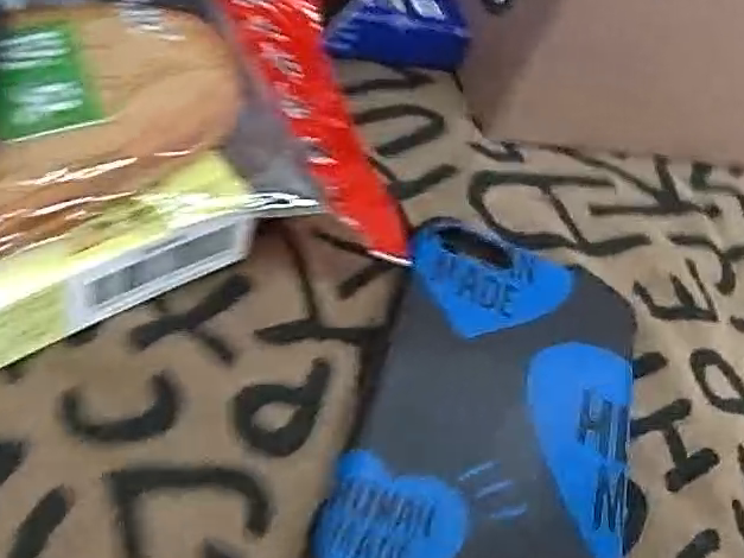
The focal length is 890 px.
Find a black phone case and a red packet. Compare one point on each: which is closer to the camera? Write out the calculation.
Black phone case: at (469, 530), depth ~ 18.3 cm
Red packet: at (278, 25), depth ~ 22.8 cm
Depths: 18.3 < 22.8
Closer: black phone case
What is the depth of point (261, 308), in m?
0.207
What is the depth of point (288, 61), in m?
0.221
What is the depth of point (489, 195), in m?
0.269
